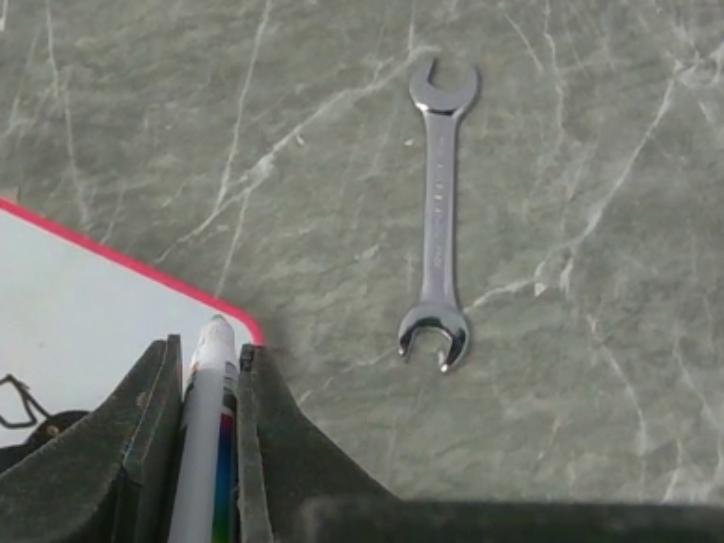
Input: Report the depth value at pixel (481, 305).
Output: Roughly 52.1 centimetres
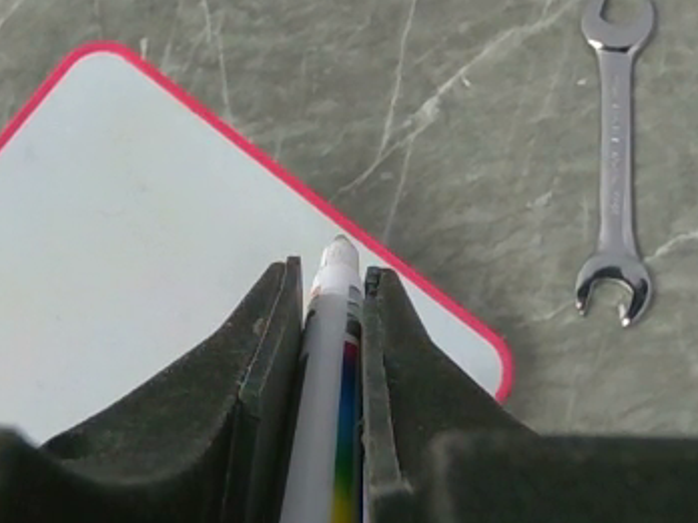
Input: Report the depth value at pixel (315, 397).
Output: Roughly 11.1 centimetres
